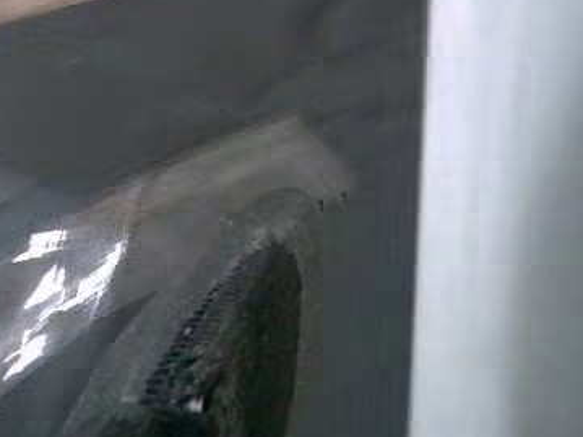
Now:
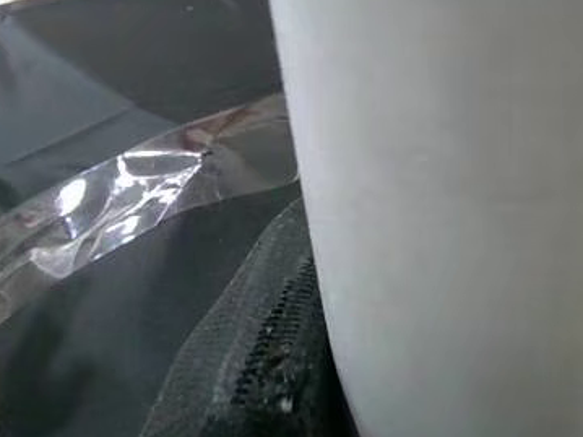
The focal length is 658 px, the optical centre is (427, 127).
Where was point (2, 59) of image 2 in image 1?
out of view
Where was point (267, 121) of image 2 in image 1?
[193, 194]
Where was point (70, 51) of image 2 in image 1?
out of view
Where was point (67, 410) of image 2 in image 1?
out of view
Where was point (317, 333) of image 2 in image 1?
on the gripper
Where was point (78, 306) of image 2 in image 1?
out of view
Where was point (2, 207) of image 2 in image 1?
out of view
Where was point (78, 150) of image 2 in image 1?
out of view
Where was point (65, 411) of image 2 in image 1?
out of view
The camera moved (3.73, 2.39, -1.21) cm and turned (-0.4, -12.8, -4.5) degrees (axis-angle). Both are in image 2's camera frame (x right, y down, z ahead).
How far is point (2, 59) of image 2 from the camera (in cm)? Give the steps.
Same point in image 1: out of view, so can't triangulate
Depth by eye ~ 35.8 cm
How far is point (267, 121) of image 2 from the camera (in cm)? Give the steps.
Same point in image 1: (193, 194)
Lens distortion: small
Corrected for the turn = (193, 194) rotated by (0.4, 12.8, 4.5) degrees = (345, 174)
Shift in x = 345 - 267 = 78 px
Pixels from centre = 345 - 427 = -82 px
Depth = (focal length * move right - pixels from centre * move ahead) / shift = (658 * 3.73 - (-82) * (-1.21)) / 78 = (2454.34 - 99.22) / 78 = 2355.12 / 78 = 30.2 cm
